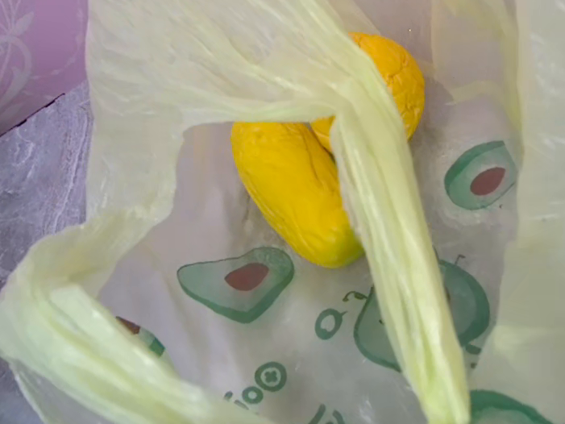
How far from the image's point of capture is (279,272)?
1.025ft

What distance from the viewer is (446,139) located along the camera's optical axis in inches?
12.11

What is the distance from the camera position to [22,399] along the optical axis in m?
0.346

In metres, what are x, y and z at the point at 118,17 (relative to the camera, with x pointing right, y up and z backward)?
(-0.051, 0.059, -0.175)

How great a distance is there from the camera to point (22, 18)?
520 mm

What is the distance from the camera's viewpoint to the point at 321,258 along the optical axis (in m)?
0.281

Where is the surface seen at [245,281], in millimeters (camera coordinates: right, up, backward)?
(-19, -35, -319)

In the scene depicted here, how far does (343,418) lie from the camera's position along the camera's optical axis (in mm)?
259

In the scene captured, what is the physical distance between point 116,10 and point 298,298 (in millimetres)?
172

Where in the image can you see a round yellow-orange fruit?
[391,82]

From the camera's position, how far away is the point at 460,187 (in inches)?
11.41

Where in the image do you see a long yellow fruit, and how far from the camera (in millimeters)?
[294, 199], 285 millimeters

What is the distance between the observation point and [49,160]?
1.502 feet
